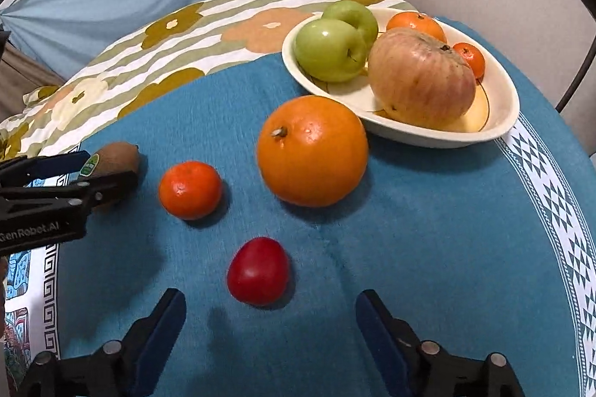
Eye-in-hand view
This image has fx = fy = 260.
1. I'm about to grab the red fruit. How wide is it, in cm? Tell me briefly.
I'd say 3.1 cm.
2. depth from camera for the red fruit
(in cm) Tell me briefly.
Its depth is about 12.6 cm.
